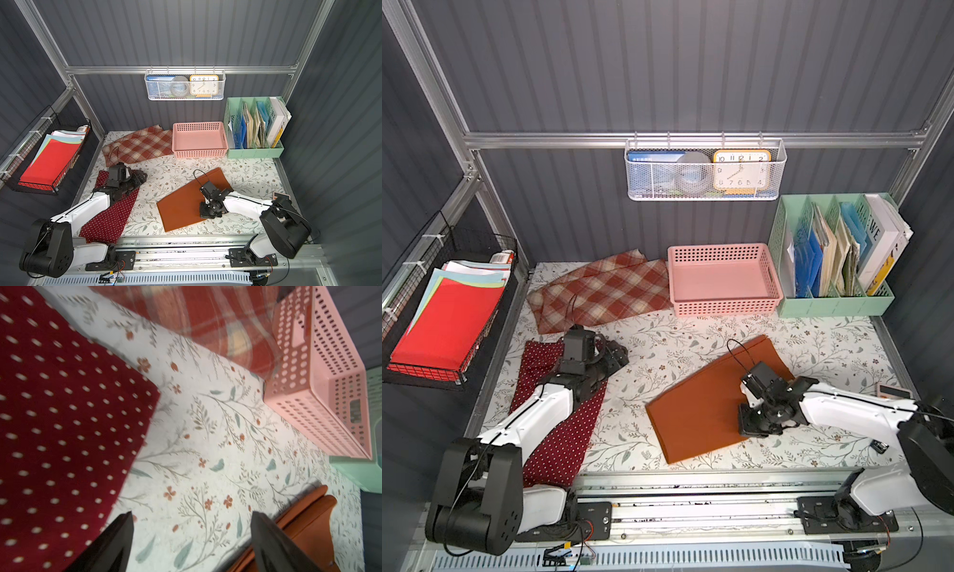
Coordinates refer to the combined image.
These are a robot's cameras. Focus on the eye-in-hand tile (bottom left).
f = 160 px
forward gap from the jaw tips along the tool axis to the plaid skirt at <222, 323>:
18.0 cm
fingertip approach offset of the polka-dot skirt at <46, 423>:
4.6 cm
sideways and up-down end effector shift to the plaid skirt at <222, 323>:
Right: 4.1 cm, up: 10.8 cm
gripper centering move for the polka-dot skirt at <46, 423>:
Left: 10.5 cm, up: 3.8 cm
